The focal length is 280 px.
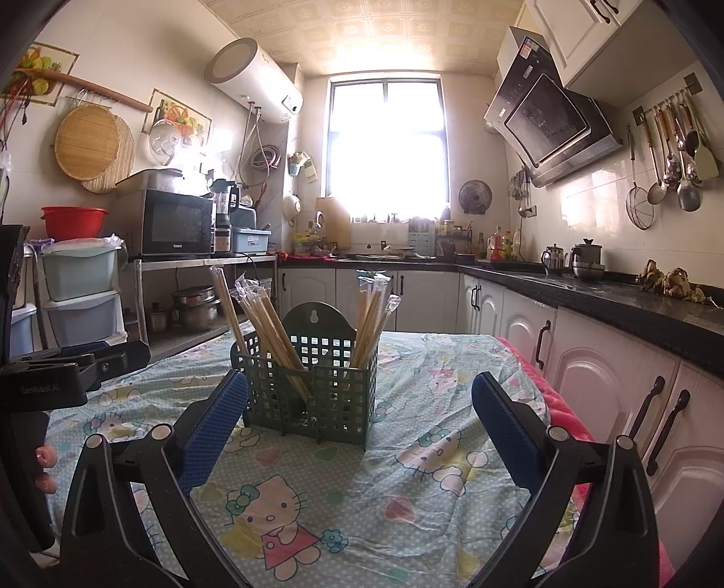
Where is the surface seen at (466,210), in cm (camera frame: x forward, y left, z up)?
(214.0, -89.9, 73.6)

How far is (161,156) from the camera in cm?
106.7

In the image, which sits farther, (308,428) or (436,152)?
(436,152)

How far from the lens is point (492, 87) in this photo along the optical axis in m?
1.918

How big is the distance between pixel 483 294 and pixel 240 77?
1906 millimetres

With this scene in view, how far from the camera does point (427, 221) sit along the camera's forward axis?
2.229 meters

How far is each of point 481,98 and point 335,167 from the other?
1.620 m

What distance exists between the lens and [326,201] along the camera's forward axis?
2328mm

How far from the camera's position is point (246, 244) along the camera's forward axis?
5.231 feet

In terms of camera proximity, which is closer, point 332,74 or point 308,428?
point 308,428

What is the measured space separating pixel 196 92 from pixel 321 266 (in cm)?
154.0

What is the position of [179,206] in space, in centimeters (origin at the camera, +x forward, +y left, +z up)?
(93.8, 75.1, 38.2)

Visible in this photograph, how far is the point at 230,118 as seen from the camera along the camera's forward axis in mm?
1616

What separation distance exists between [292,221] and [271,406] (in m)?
2.207

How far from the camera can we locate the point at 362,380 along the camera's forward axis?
28.7 centimetres

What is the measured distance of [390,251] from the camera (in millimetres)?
2185

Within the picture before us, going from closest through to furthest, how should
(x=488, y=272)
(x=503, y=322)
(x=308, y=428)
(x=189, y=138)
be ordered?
(x=308, y=428) < (x=503, y=322) < (x=488, y=272) < (x=189, y=138)

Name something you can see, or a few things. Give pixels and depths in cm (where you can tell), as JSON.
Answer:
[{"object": "cartoon-cat cloth", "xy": [362, 492], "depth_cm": 22.4}, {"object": "white cabinets", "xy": [602, 376]}, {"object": "dark green lattice utensil caddy", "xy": [312, 389], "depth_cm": 30.1}]
